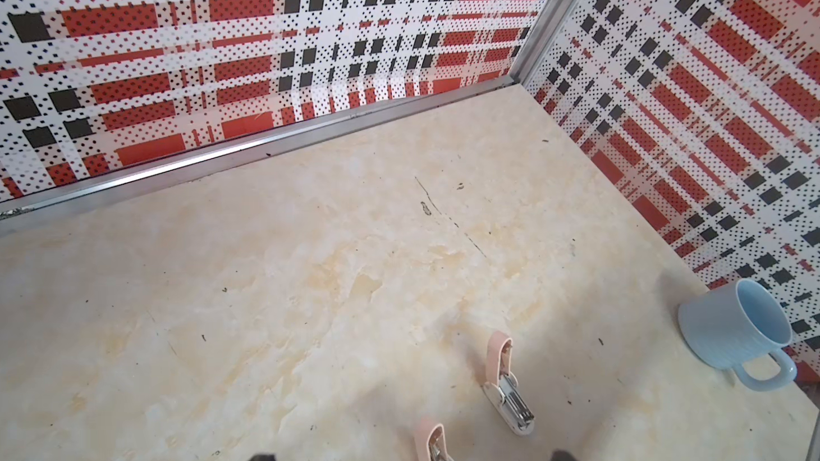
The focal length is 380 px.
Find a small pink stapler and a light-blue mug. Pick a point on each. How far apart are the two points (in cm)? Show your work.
Small pink stapler: at (502, 384), depth: about 40.8 cm
Light-blue mug: at (734, 323), depth: about 49.8 cm
Offset across the image: about 32.9 cm
Depth offset = 49.8 - 40.8 = 9.0 cm
Distance = sqrt(offset across the image^2 + depth offset^2) = sqrt(32.9^2 + 9.0^2) = 34.1 cm
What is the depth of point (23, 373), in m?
0.300
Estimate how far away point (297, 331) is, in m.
0.384
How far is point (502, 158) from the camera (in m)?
0.623
